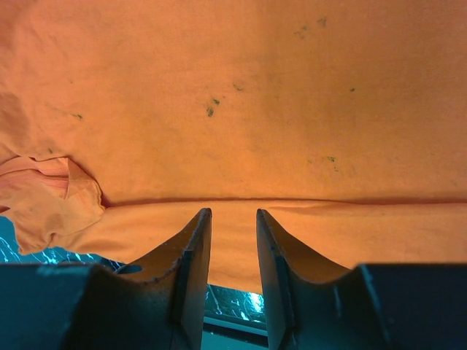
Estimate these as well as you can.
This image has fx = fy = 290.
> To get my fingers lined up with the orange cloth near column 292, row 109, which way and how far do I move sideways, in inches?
Right: 1.5 inches.
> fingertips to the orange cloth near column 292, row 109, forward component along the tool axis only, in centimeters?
7.1 centimeters.
